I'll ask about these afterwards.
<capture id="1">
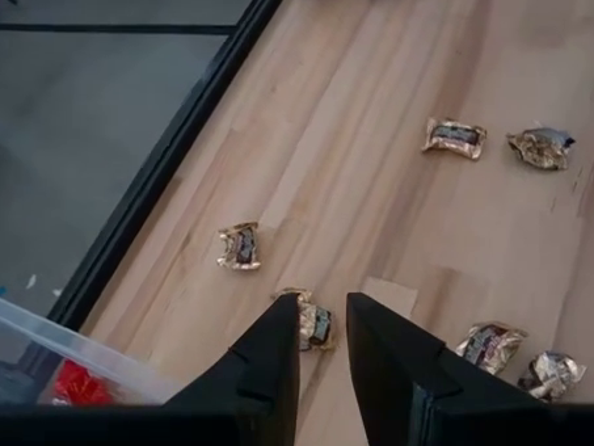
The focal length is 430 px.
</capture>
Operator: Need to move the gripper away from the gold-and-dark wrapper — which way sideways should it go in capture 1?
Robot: left
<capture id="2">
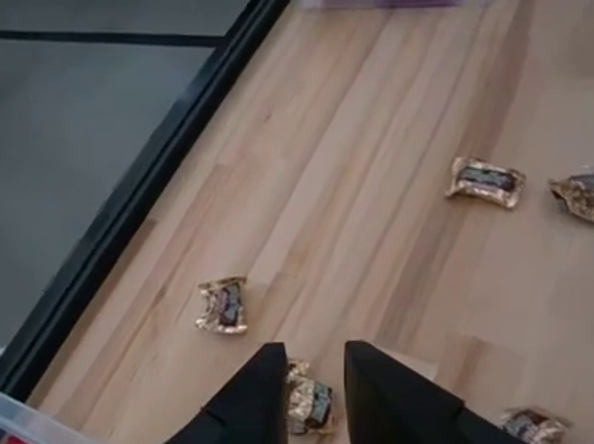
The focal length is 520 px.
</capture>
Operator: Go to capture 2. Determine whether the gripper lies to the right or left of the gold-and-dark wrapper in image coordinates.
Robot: left
